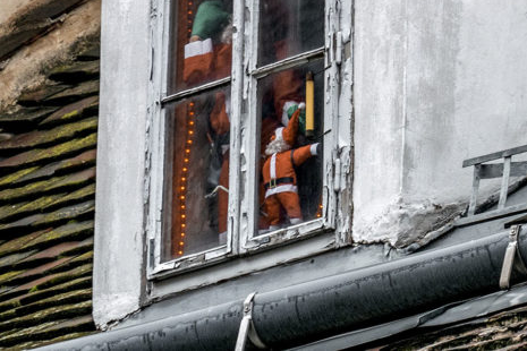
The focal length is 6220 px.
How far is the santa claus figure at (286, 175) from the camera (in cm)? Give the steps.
Opposite edges: (301, 106), (273, 230)
True size ≈ 40.4 cm
Size in pixels = sqrt((301 - 273)^2 + (230 - 106)^2) = 127 px
Depth = focal length * true size / size in pixels = 6220 * 40.4 / 127 = 1978.6 cm
